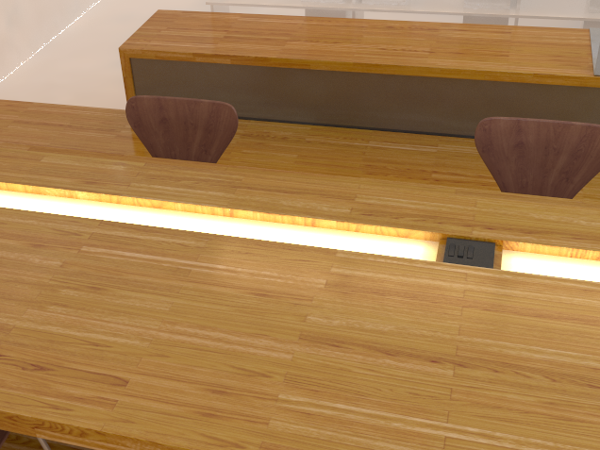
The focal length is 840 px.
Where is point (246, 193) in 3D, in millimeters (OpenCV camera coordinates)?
(-114, -66, 1779)

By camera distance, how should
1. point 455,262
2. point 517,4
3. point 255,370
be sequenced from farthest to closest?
point 517,4
point 455,262
point 255,370

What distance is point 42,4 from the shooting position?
18.1 feet

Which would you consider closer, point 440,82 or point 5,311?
point 5,311

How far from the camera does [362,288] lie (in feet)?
4.96

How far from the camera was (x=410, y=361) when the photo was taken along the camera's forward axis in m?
1.36

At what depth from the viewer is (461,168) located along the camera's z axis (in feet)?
11.8

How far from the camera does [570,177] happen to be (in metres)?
2.53

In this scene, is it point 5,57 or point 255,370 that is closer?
point 255,370

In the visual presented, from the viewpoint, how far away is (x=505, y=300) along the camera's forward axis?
1476 millimetres

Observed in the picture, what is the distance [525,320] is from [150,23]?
3.24 metres

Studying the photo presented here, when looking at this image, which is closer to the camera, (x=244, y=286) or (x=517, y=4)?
(x=244, y=286)

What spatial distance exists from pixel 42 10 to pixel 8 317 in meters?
4.56

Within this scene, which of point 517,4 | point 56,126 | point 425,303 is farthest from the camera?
point 517,4

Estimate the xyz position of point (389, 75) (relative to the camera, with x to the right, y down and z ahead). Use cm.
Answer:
(39, -66, 374)

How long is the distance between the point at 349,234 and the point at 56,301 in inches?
23.0

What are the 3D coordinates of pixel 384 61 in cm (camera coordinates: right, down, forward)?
(37, -72, 372)

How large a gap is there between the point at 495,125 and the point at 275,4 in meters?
2.64

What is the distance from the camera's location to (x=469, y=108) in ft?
12.3

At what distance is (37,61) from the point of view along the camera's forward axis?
17.7 feet

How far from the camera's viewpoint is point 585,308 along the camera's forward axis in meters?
1.45

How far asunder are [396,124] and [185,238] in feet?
7.75

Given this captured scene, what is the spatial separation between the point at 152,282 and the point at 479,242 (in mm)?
624
